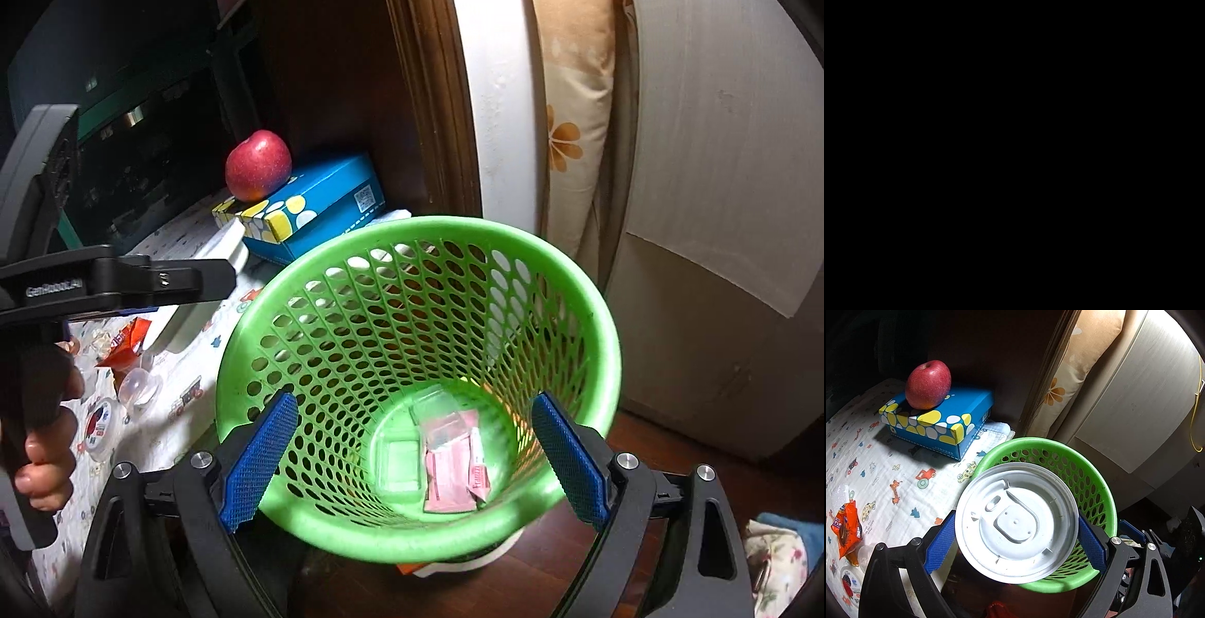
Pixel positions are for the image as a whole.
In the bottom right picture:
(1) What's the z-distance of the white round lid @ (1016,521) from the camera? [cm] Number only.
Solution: 11.1
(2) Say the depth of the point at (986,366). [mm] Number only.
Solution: 246
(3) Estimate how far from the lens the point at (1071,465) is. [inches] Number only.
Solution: 11.9
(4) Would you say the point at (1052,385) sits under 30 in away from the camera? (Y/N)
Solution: Y.
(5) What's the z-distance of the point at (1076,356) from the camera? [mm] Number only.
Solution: 373
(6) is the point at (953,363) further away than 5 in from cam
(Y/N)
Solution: Y.
